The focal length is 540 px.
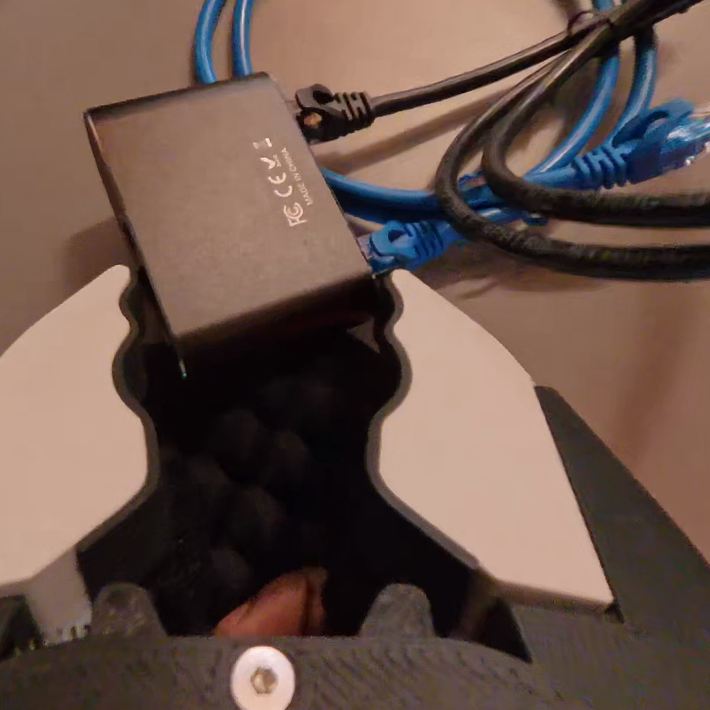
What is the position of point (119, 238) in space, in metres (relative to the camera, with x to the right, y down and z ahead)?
(-0.075, -0.037, 0.158)

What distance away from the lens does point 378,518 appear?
0.247ft

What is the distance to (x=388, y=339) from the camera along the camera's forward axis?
104 millimetres

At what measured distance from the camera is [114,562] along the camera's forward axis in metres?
0.067

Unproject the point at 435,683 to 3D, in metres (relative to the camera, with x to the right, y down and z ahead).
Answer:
(0.006, 0.030, 0.055)

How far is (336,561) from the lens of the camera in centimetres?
13.4

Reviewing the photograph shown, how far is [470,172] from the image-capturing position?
6.87 inches

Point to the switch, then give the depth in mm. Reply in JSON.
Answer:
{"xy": [225, 214], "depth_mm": 119}

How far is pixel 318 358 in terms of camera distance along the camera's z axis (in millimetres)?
143

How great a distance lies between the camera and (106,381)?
8.5 centimetres

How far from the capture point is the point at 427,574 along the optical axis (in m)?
0.073
